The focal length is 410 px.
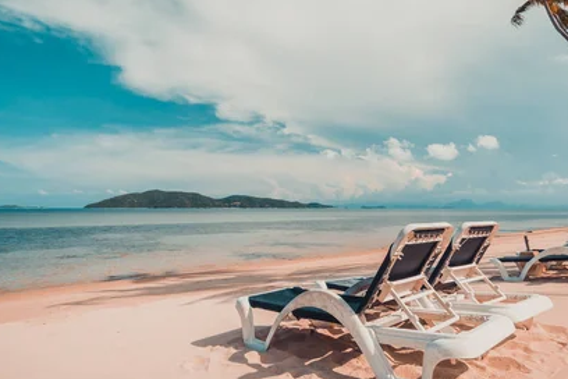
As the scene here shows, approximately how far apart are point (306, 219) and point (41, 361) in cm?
6231

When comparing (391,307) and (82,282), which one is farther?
(82,282)

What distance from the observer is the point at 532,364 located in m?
3.45

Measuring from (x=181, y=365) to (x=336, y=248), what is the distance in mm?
18818

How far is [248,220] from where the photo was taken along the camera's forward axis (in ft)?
186

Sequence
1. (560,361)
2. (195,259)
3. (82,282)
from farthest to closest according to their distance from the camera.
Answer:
(195,259) > (82,282) > (560,361)

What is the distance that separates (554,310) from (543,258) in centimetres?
270

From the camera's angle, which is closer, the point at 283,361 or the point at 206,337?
the point at 283,361

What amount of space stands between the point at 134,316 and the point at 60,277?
8.82m

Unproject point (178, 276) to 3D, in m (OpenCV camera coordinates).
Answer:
(-3.13, 2.57, 12.82)

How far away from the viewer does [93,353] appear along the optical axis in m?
4.46

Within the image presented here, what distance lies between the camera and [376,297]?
3488 millimetres

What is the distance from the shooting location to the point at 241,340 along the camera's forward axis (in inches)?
180

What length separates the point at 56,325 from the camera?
5.87 m

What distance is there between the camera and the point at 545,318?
4.97 m

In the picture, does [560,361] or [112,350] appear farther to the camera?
[112,350]

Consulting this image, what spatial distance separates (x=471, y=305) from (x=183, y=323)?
3.49 m

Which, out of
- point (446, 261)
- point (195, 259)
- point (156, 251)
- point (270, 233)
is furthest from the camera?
point (270, 233)

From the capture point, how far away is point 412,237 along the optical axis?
11.1 ft

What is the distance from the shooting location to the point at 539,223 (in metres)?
52.4

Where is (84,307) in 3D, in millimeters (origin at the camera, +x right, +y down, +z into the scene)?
(-3668, 2140, 7992)

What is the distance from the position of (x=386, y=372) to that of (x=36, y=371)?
10.3ft

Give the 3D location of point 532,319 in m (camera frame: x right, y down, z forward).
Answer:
(2.76, 1.43, 4.61)
